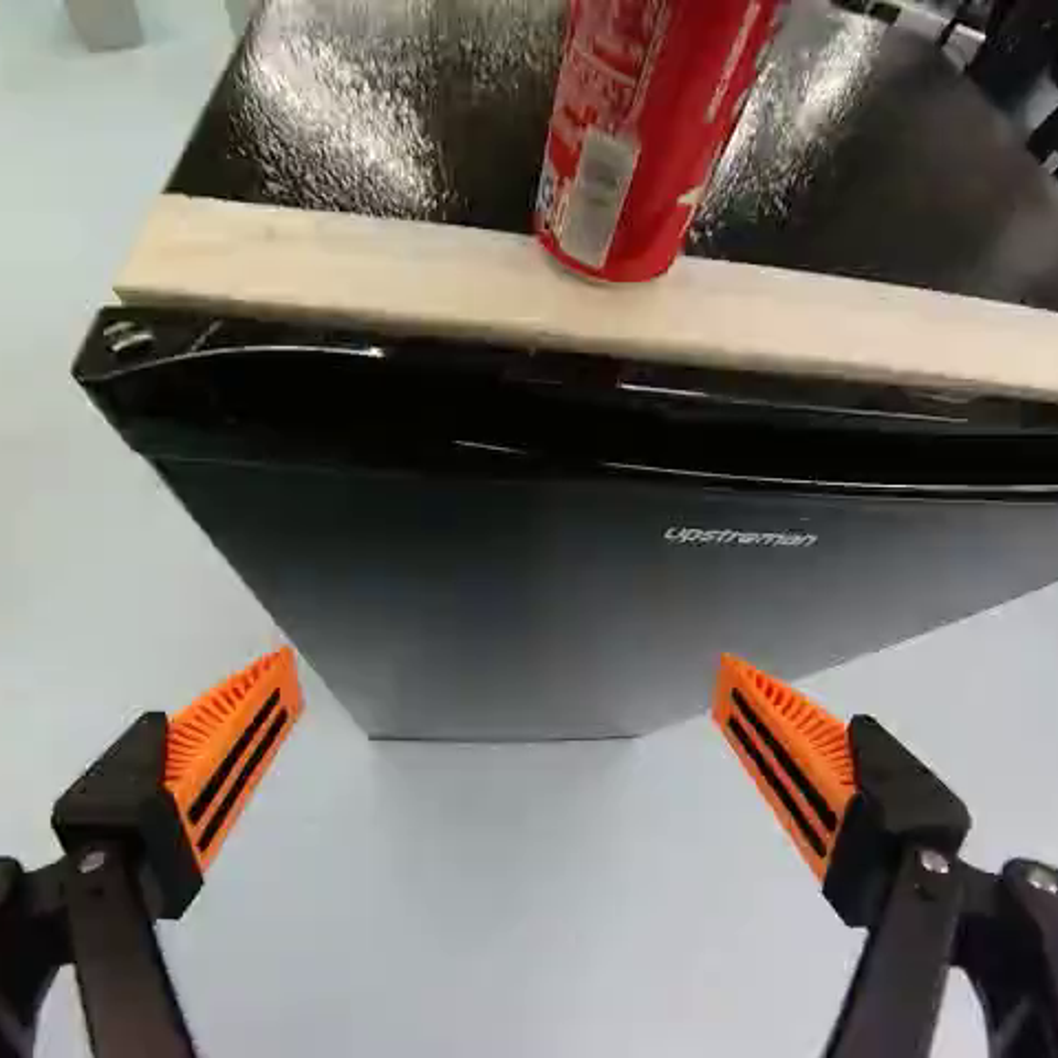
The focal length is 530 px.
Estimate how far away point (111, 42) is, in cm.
164.3
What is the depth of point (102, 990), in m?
0.08
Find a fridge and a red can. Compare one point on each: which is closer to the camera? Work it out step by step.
Fridge: at (472, 554), depth ~ 24.9 cm
Red can: at (657, 133), depth ~ 15.1 cm
Depths: 15.1 < 24.9
Answer: red can
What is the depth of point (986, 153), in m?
0.31
